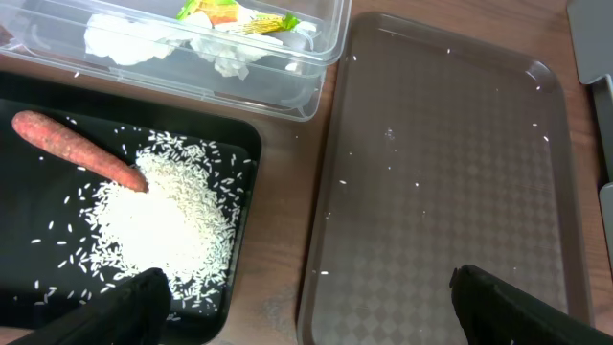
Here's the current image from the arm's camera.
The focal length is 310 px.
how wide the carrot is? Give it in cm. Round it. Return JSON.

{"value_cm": 2}

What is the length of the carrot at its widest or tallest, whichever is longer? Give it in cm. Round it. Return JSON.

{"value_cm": 12}

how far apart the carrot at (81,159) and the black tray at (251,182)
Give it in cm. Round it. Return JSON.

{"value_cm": 15}

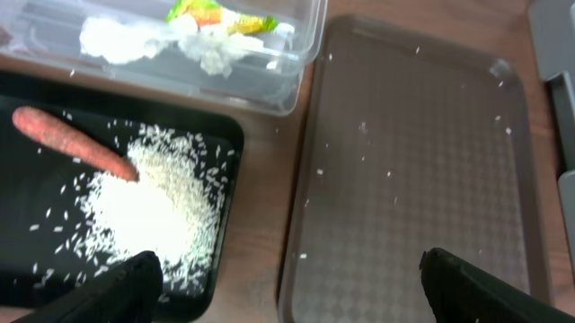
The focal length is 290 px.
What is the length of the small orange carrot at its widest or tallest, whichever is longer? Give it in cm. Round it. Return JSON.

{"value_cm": 13}

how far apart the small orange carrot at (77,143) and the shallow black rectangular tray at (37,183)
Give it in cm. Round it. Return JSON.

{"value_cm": 6}

